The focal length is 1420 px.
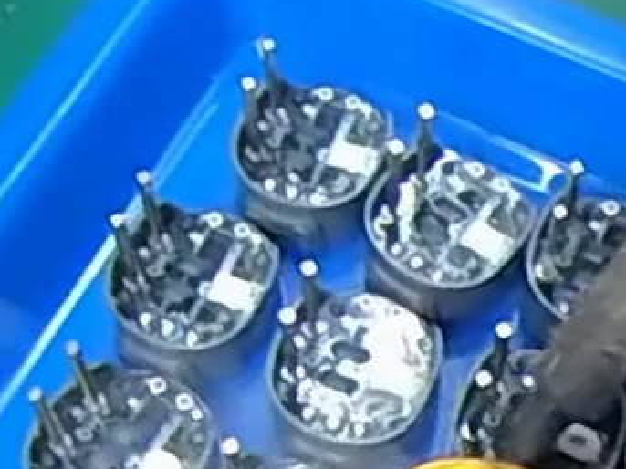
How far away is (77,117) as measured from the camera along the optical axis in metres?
0.23

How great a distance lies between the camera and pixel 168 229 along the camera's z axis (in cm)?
23.7

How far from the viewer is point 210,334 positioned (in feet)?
0.74

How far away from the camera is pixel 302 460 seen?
0.22m

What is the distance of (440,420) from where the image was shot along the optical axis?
21.6cm

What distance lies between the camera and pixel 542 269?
0.23m

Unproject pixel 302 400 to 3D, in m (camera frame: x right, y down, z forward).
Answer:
(-0.002, 0.026, 0.222)

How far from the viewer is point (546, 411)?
0.679 feet

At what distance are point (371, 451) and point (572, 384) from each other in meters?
0.03

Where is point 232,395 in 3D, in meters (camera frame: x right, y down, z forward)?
(-0.012, 0.025, 0.223)

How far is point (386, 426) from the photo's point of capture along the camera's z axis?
0.717 feet

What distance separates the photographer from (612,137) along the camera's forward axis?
0.780 feet

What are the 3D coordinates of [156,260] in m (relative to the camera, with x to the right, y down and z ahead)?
(-0.025, 0.004, 0.233)

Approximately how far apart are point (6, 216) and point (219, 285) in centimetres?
3.5

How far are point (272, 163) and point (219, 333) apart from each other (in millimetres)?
32

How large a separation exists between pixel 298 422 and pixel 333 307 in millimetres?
20

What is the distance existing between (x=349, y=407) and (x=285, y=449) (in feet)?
0.04

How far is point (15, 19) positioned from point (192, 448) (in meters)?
0.10
